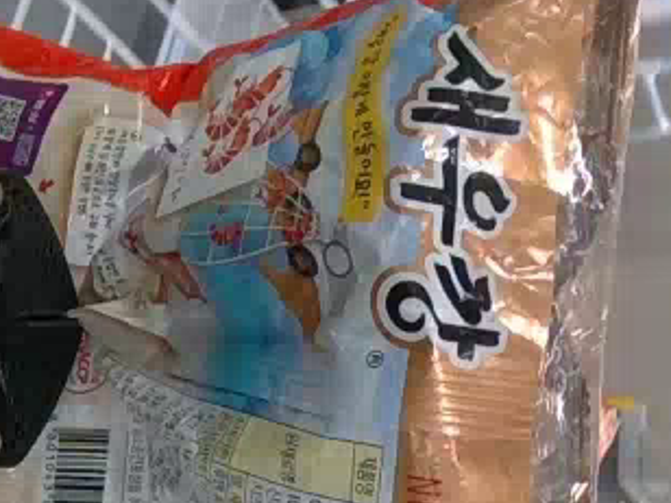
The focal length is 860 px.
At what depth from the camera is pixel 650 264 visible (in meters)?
1.495

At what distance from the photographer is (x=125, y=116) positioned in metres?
0.162

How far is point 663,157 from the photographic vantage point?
1.483 meters

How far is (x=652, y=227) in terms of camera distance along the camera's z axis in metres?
1.478

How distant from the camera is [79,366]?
0.514 ft

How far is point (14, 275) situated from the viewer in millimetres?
147

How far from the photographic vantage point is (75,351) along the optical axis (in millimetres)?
158

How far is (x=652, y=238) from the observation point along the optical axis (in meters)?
1.475

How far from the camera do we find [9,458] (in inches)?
5.55
